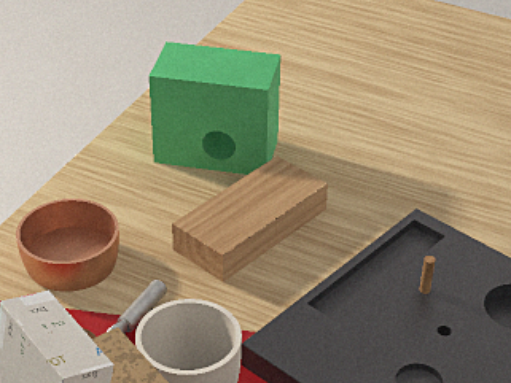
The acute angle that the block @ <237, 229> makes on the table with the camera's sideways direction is 47°.
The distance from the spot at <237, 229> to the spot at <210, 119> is 11.1cm.
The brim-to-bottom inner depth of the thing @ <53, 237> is 2.3cm.
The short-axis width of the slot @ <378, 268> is 2.8cm.
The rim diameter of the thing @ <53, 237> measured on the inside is 6.8cm.
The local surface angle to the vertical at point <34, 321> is 75°.
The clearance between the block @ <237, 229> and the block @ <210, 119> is 1.0cm.
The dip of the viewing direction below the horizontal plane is 38°.
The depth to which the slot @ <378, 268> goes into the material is 0.7cm.
